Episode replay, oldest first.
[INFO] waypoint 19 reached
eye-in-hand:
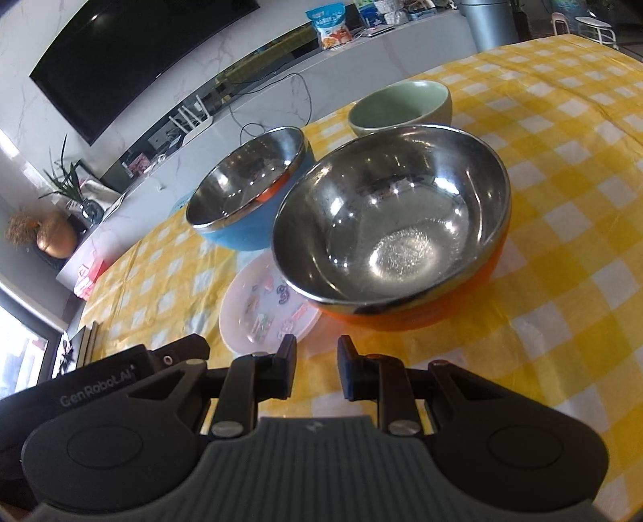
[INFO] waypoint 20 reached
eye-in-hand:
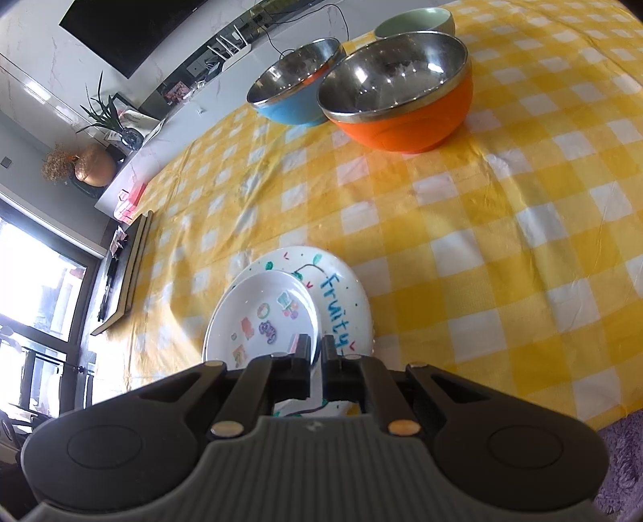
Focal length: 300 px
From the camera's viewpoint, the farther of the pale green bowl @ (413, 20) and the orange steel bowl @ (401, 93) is the pale green bowl.
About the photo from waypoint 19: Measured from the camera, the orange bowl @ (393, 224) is 7 inches away.
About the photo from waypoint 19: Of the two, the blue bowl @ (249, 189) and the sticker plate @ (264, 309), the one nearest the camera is the sticker plate.
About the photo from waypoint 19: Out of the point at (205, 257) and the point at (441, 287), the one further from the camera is the point at (205, 257).
